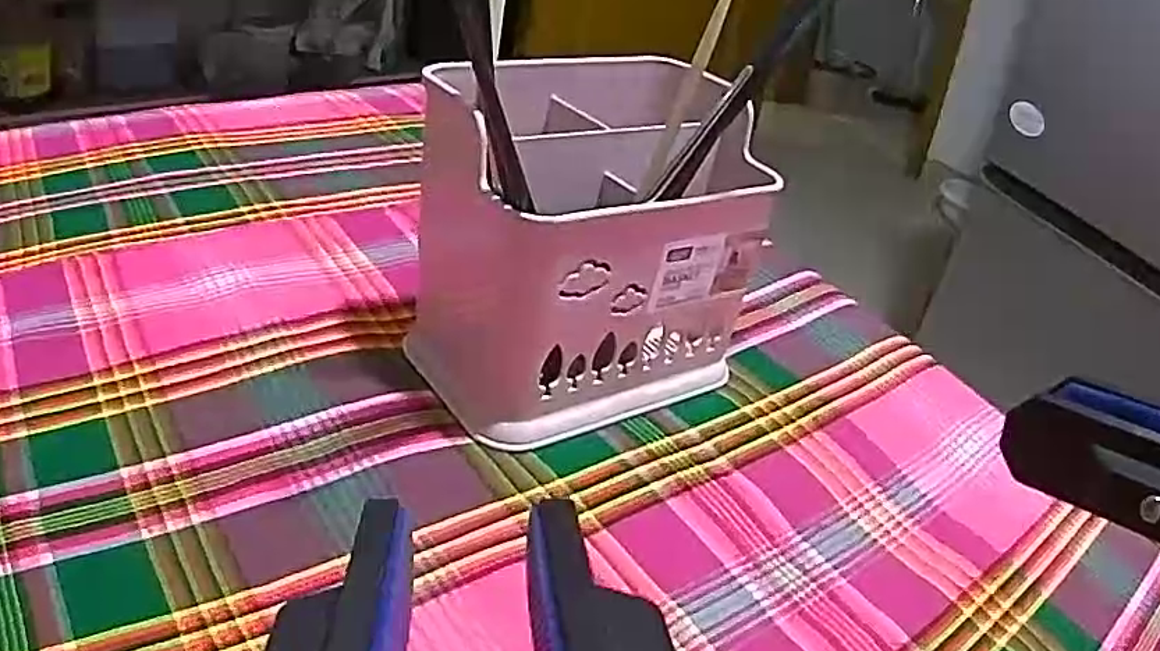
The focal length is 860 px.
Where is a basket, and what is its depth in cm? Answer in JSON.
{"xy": [584, 313], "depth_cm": 35.0}
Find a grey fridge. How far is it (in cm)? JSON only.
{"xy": [1141, 181], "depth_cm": 88.8}
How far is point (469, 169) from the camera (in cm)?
33.5
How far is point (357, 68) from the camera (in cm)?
173.0
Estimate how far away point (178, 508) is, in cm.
31.3
